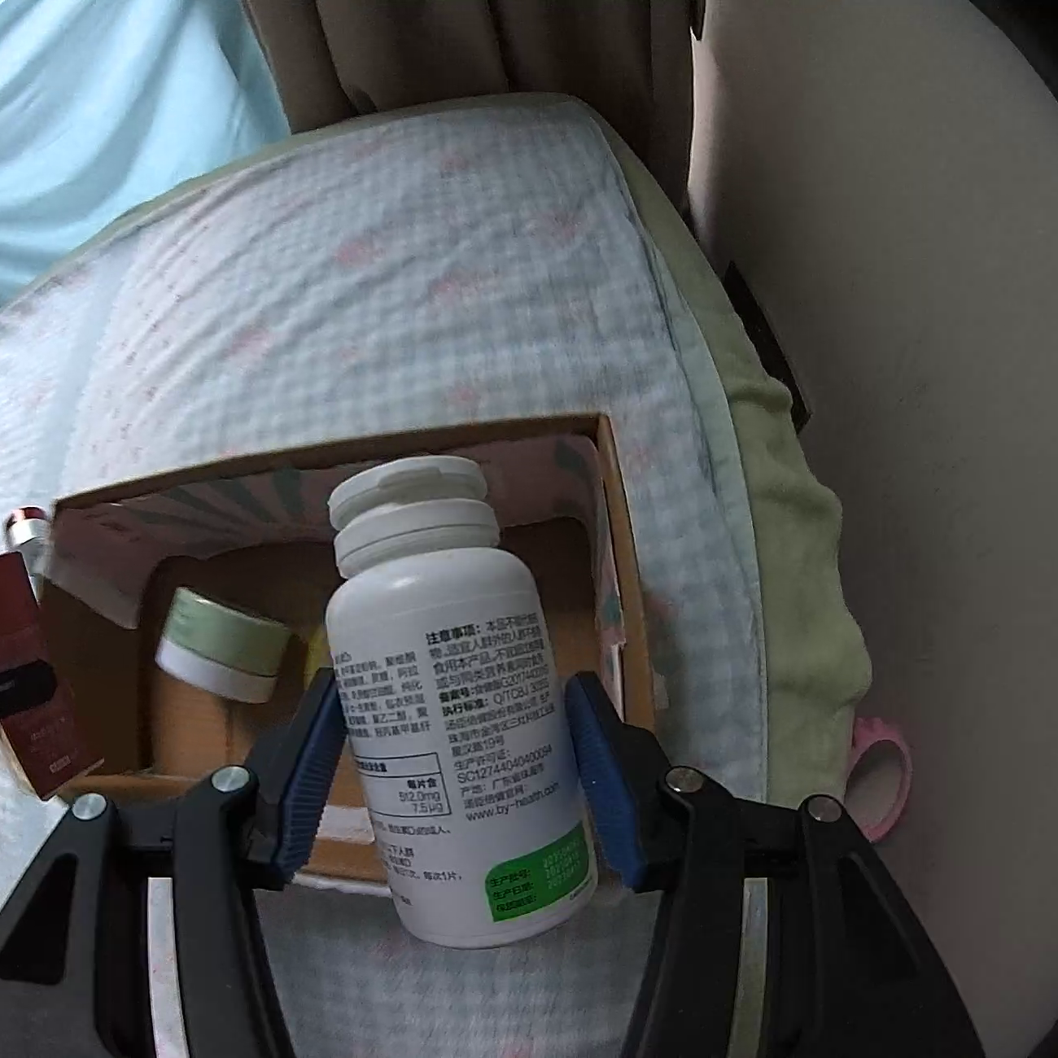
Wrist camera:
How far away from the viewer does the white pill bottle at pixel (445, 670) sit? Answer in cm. 9.1
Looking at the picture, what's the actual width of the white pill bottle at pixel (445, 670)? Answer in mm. 46
